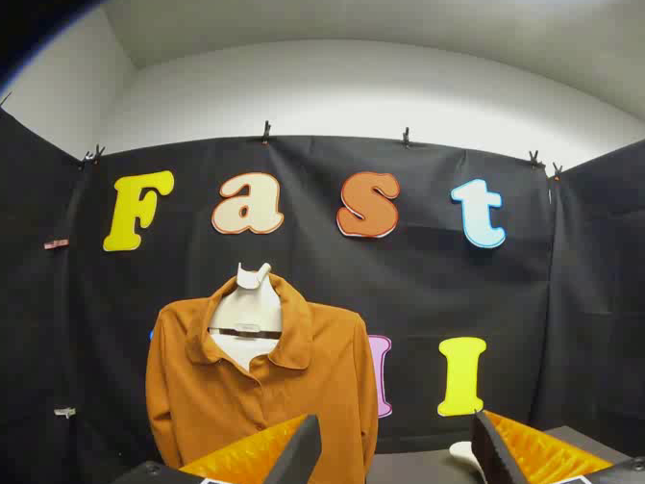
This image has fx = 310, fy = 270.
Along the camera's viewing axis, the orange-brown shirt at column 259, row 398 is 455 mm out.
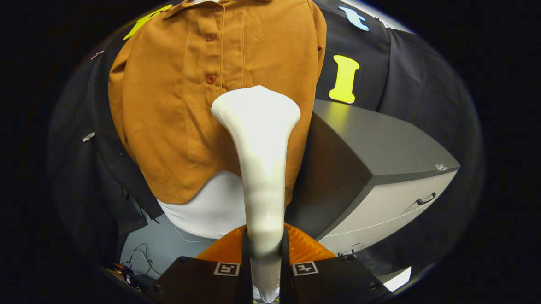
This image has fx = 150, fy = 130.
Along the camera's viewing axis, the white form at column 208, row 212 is 297 mm out.
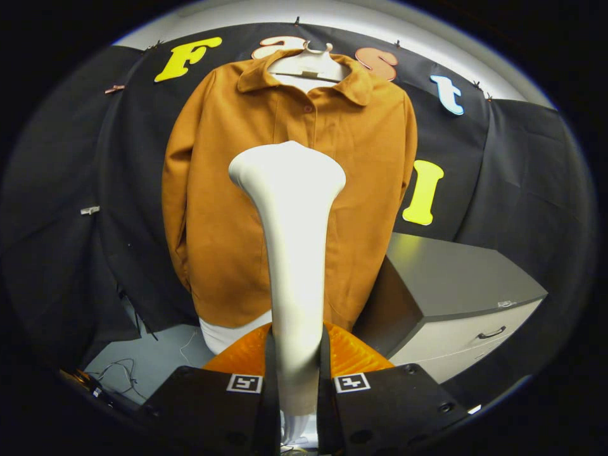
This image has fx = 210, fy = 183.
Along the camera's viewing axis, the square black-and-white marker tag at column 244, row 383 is 57 mm out.
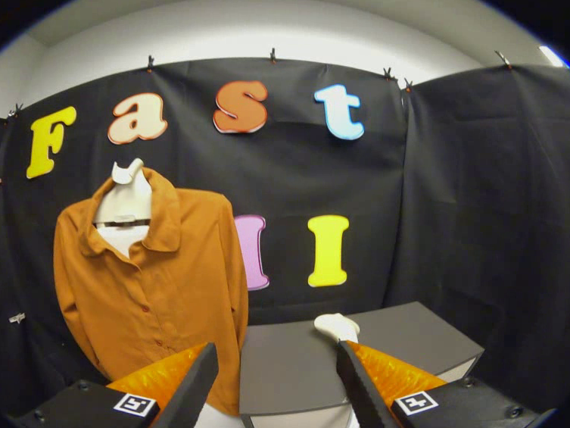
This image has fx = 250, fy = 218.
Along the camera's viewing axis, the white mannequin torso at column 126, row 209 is 404 mm out.
